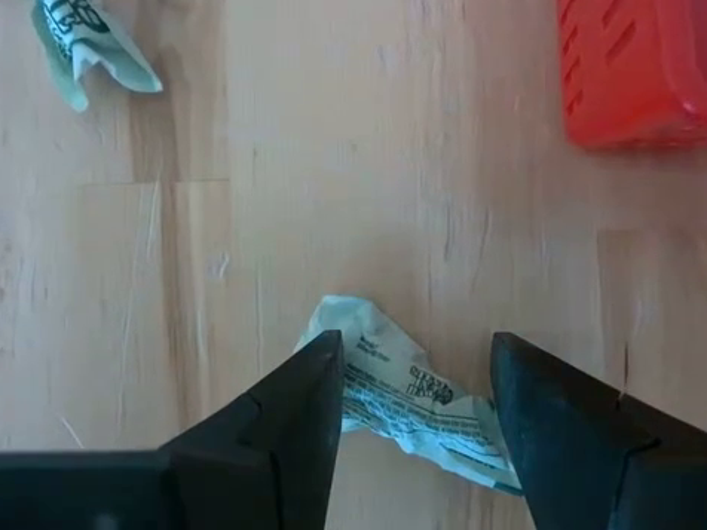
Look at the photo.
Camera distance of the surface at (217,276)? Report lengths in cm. 11.4 centimeters
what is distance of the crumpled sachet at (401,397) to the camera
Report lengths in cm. 10.5 centimeters
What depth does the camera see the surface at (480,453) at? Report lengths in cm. 10.2 centimeters
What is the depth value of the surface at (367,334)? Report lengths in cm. 11.0 centimeters
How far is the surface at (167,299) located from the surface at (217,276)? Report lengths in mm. 13 millimeters
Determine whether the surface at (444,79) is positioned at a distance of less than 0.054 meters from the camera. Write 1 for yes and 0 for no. 0
